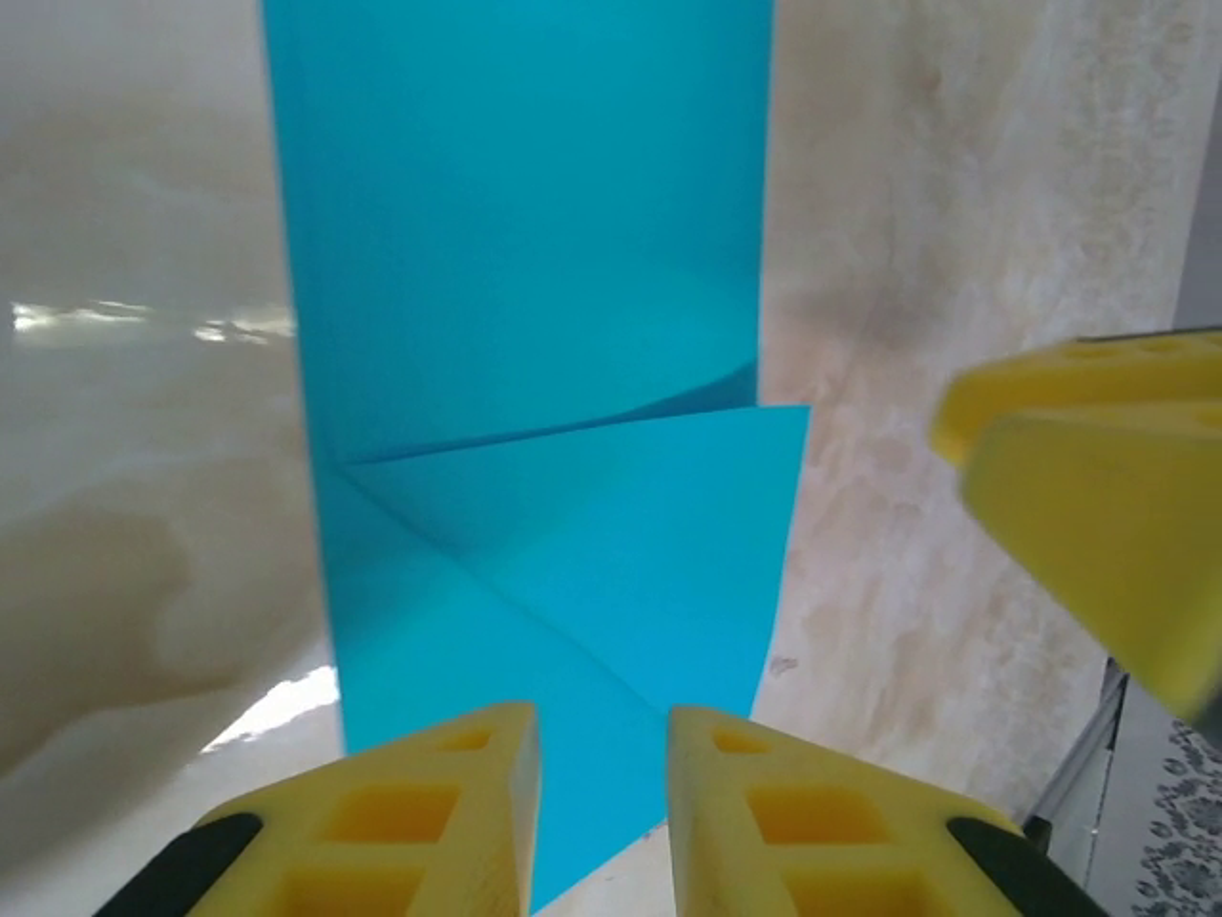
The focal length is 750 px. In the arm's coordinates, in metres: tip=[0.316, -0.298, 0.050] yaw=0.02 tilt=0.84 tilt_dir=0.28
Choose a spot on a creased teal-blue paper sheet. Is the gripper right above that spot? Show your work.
Creased teal-blue paper sheet: pixel (524, 180)
Spot straight below the gripper: (442, 645)
Gap right in the picture: about 0.017 m
Gap up in the picture: about 0.069 m
Picture right, in the arm's axes = (cos(yaw), sin(yaw)) = (cos(0.02), sin(0.02)) = (1.000, 0.020)
Picture up, in the arm's axes = (-sin(yaw), cos(yaw)) = (-0.020, 1.000)
Move = gap right * picture right + gap up * picture up = 0.017 * (1.000, 0.020) + 0.069 * (-0.020, 1.000) = (0.016, 0.069) m
Goal = tip + move = (0.316, -0.298) + (0.016, 0.069) = (0.332, -0.229) m
Length of the move = sqrt(0.016^2 + 0.069^2) = 0.071 m
Lined up (within 0.02 m)? 0.071 >= 0.02, so no
